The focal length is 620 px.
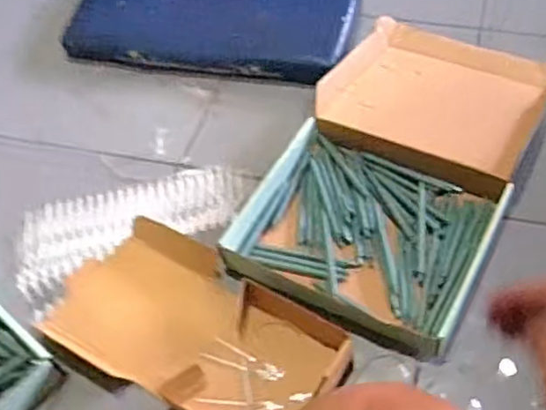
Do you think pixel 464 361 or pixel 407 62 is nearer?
pixel 464 361

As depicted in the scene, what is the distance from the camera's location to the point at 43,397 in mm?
730

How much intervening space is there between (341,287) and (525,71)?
449 mm

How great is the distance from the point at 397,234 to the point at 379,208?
0.156ft

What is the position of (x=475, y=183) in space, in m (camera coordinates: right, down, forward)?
(0.271, -0.029, 0.796)

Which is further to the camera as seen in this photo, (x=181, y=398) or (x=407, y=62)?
(x=407, y=62)

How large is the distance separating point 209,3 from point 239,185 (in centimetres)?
38.2

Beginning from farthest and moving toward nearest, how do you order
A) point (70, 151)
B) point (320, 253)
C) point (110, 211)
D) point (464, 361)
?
point (70, 151)
point (110, 211)
point (320, 253)
point (464, 361)

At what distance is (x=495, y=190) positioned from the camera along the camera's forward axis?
2.559ft

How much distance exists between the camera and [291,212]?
2.748ft

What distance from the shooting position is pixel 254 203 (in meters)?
0.834

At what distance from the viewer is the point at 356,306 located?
728mm

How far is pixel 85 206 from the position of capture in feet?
2.990

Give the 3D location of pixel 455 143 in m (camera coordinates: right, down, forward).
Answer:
(0.253, -0.086, 0.828)

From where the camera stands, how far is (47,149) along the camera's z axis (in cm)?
100.1

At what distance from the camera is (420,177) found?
83.3 cm

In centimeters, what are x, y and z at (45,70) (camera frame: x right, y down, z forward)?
(-37.8, -22.7, 111.8)

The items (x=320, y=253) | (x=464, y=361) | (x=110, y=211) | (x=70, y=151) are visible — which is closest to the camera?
(x=464, y=361)

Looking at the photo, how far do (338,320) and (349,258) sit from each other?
8.7cm

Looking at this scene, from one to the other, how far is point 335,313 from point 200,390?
0.179 m

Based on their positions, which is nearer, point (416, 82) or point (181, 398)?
point (181, 398)

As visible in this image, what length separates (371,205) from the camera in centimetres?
81.5

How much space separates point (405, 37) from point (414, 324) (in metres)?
0.513
